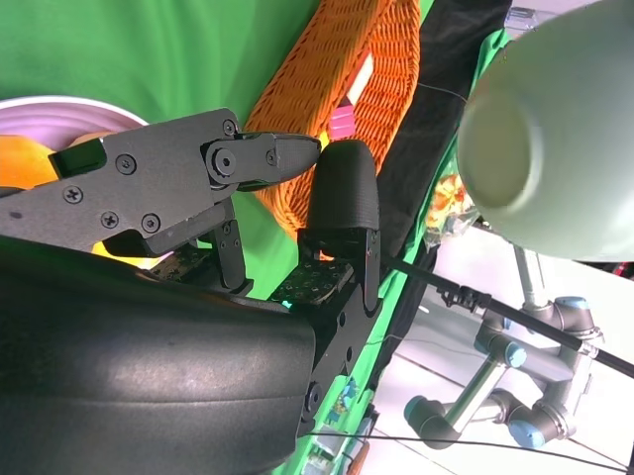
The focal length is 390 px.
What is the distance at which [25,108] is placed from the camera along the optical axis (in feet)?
0.58

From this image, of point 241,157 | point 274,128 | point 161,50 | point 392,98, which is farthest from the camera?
point 392,98

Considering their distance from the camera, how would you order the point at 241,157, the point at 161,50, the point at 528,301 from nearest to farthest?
the point at 241,157, the point at 161,50, the point at 528,301

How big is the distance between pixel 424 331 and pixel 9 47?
1566 millimetres

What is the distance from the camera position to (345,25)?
0.34 m

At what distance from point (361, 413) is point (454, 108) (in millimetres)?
945

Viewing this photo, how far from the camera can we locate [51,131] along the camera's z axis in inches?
7.95

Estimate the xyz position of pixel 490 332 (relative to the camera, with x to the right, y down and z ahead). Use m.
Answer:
(0.567, 0.327, 1.298)

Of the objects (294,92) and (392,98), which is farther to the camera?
(392,98)

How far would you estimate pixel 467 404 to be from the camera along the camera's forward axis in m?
1.22

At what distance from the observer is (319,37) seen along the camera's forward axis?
35.7cm

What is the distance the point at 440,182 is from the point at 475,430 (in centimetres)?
105.2

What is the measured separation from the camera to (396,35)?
44.7 centimetres

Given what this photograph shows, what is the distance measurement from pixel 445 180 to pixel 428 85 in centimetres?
25.8

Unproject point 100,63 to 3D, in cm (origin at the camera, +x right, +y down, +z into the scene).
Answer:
(-12.8, -9.9, 21.8)

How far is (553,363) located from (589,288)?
1.537 ft

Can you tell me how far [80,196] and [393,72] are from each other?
1.536ft

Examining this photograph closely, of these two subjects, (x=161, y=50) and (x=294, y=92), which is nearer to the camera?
(x=161, y=50)

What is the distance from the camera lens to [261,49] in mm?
338

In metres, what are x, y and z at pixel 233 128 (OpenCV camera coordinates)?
(-0.030, -0.036, 0.127)

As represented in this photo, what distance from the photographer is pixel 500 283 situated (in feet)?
5.68

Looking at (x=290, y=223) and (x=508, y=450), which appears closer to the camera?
(x=290, y=223)

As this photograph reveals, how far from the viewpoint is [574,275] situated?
1698 mm
